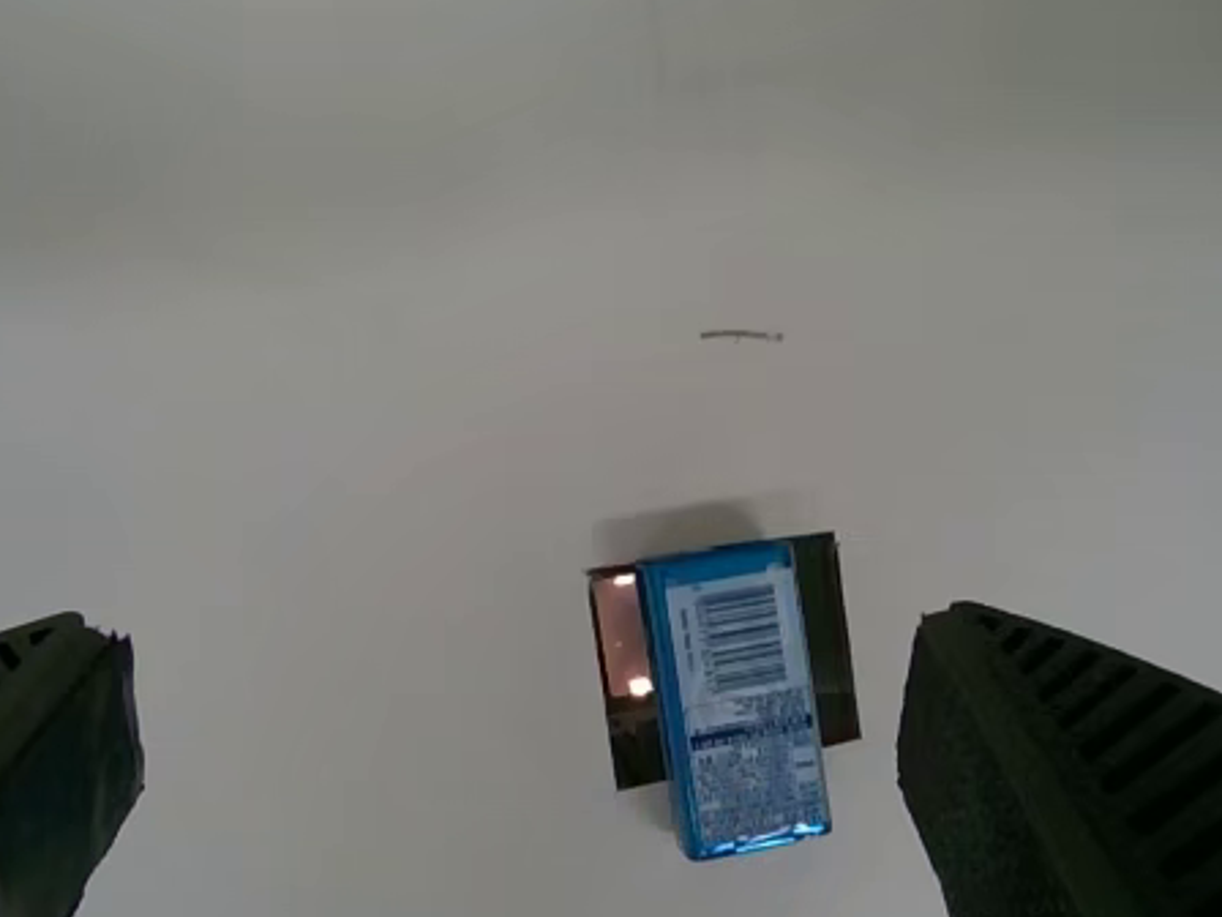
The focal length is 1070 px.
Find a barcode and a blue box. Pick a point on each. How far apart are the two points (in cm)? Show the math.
Barcode: pixel (740, 618), depth ≈ 26.8 cm
Blue box: pixel (735, 686), depth ≈ 26.8 cm
Offset across the image ≈ 1.7 cm
Depth offset = 26.8 − 26.8 = 0.0 cm
Straight-line distance = √(offset across the image² + depth offset²) = √(1.7² + 0.0²) = 1.7 cm
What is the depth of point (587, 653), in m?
0.284
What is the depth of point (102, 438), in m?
0.259
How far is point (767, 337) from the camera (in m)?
0.288
